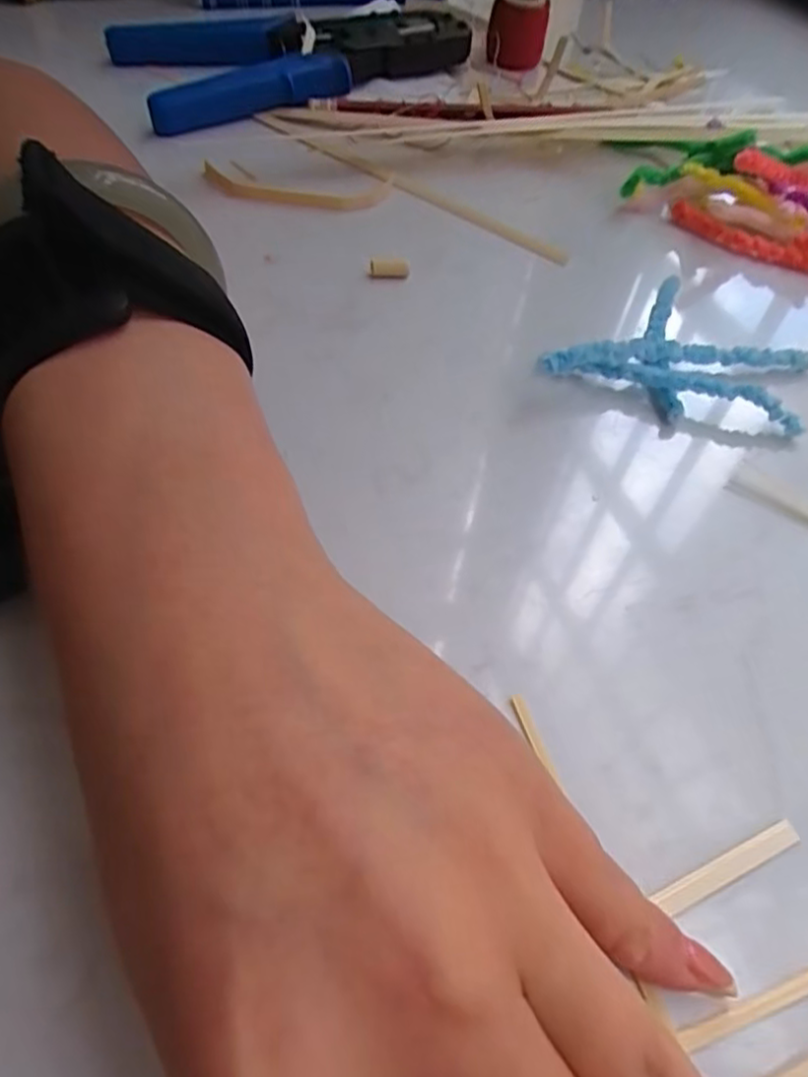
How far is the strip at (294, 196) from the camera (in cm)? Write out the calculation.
Endpoints: (202, 175), (384, 200)
Actual size ≈ 8.1 cm
Apparent size = √((384 - 202)² + (200 - 175)²) = 184 px
Focal length ≈ 650 px
Depth = focal length × actual size / apparent size = 650 × 8.1 / 184 = 28.6 cm
